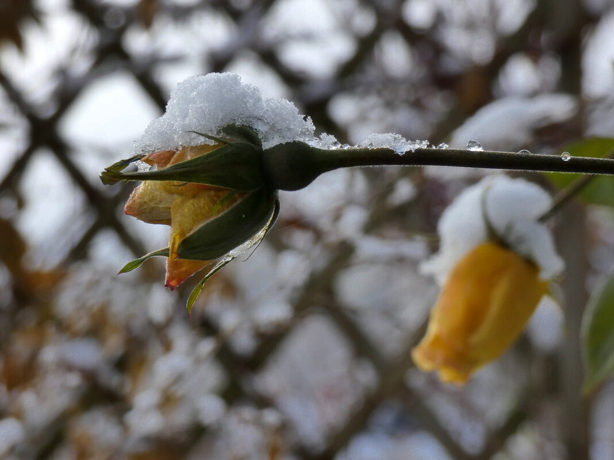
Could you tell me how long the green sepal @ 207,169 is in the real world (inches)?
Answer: 1.1
